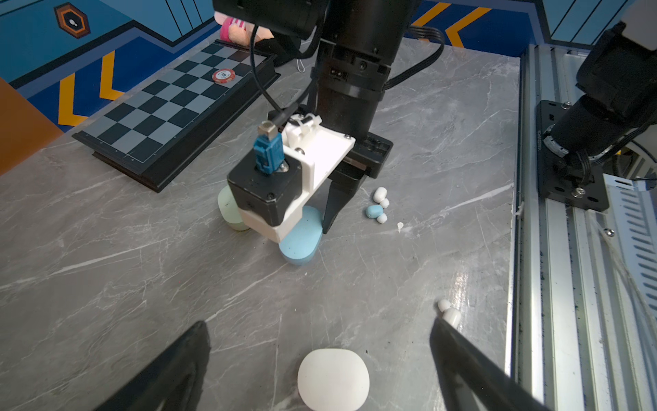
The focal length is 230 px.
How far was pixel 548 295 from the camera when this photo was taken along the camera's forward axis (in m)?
0.242

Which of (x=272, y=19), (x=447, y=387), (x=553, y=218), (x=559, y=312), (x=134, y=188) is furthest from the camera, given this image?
(x=134, y=188)

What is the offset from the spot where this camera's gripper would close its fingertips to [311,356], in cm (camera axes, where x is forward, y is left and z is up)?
(10.3, 0.6, -7.4)

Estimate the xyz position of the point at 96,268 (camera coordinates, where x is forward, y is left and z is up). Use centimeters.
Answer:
(27.2, 26.4, -7.4)

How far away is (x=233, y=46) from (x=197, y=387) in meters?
0.548

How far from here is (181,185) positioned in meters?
0.333

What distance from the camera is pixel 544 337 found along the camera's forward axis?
0.725 ft

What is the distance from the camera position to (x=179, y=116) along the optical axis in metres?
0.358

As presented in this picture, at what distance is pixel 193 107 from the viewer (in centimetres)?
36.9

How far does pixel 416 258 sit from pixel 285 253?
15.0 centimetres

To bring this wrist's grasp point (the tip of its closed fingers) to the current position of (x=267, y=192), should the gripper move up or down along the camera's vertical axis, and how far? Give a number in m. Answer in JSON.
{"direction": "up", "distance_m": 0.055}

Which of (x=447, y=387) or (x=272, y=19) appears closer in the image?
(x=447, y=387)

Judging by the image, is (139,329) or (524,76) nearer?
(139,329)

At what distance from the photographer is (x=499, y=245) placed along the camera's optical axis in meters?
0.268

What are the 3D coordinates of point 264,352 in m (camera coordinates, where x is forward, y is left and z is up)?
(0.221, 0.054, -0.136)

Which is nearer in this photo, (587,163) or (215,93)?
(587,163)

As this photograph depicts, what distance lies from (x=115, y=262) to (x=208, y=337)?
0.886ft

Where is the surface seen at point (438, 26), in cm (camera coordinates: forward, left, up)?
(55.4, -28.7, 39.4)

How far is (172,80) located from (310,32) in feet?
1.270

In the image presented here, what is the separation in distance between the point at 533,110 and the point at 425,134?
199mm

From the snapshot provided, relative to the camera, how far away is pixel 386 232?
0.925ft

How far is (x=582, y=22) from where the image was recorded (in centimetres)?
44.9

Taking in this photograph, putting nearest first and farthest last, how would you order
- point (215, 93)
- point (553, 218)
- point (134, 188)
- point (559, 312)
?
1. point (559, 312)
2. point (553, 218)
3. point (134, 188)
4. point (215, 93)

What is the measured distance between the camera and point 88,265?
0.274 metres

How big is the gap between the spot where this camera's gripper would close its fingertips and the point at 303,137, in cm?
10.2

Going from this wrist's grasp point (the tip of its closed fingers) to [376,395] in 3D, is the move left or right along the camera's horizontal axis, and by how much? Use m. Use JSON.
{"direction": "right", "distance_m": 0.050}
